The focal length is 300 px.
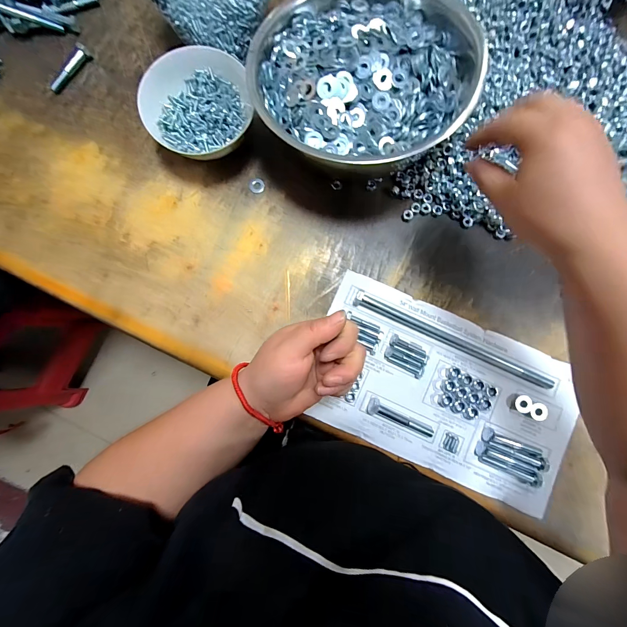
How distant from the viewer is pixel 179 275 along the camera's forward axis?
0.383 meters

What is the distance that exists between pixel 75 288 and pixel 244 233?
224 mm

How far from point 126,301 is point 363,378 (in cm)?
31.2

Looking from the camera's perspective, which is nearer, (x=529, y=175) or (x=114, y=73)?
(x=529, y=175)

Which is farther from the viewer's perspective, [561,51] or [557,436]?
[561,51]

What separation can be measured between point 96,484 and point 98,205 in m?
0.329

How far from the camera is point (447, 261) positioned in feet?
1.275

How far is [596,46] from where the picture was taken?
16.06 inches

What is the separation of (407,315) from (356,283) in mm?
77

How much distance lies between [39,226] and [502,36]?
26.03 inches

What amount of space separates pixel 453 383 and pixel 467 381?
0.017 meters

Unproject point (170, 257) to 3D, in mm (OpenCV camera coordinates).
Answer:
(-185, -73, 384)

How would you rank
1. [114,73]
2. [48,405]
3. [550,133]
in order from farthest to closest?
[48,405], [114,73], [550,133]

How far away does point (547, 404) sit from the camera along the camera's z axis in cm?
36.7

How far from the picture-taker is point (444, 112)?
334 millimetres

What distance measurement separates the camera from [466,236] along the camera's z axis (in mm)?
389

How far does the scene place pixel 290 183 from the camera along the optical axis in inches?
15.55

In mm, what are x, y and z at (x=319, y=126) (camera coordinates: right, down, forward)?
(6, -199, 315)

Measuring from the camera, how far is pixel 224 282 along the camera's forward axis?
1.254ft

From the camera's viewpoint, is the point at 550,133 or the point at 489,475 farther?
the point at 489,475

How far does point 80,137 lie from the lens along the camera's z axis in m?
0.395

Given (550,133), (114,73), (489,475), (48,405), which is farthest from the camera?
(48,405)

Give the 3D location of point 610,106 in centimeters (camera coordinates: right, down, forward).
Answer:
(38.8, -27.1, 38.8)
